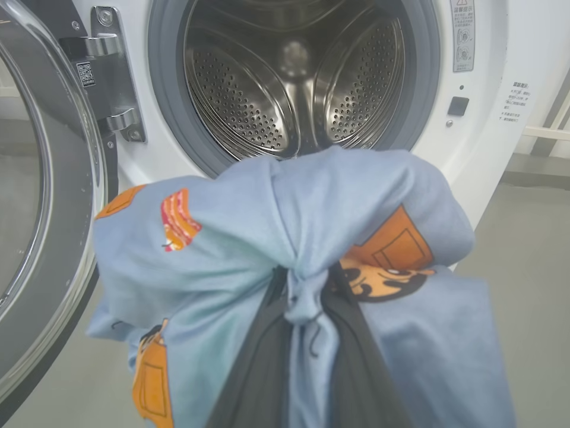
Estimate the camera's range to point (330, 242).
Answer: 3.5 inches.
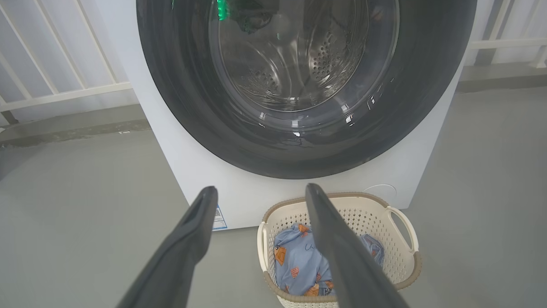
Estimate the camera's range to point (436, 163).
Answer: 29.8 inches.
